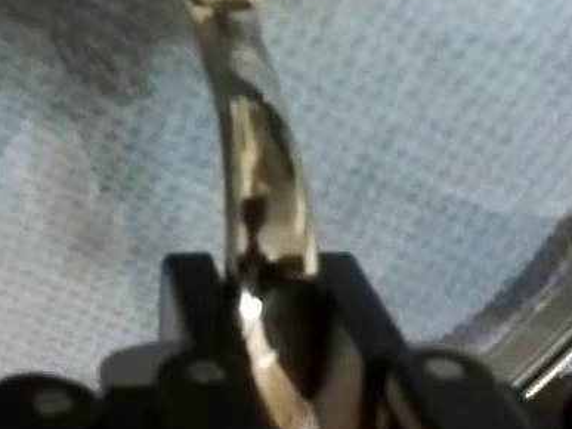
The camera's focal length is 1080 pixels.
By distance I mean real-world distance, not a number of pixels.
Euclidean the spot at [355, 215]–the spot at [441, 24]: 54 mm
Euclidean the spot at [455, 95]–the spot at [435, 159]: 18 mm
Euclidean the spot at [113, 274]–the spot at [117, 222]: 18 mm
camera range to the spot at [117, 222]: 268 mm
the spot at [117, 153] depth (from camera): 253 mm
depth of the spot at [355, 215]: 278 mm
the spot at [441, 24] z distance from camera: 246 mm
